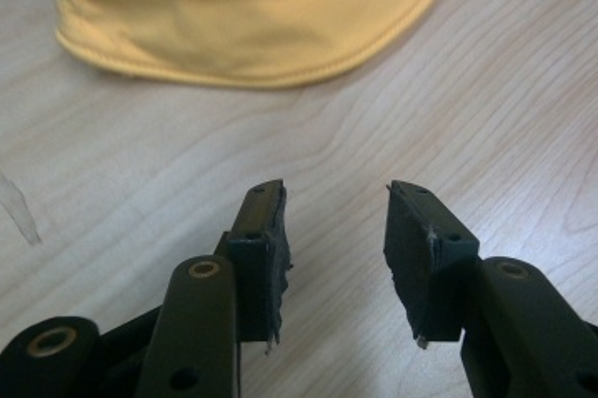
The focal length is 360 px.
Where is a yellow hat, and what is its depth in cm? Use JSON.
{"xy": [245, 44], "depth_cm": 14.7}
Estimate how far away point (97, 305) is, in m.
0.14
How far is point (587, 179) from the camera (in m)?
0.15
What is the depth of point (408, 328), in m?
0.14
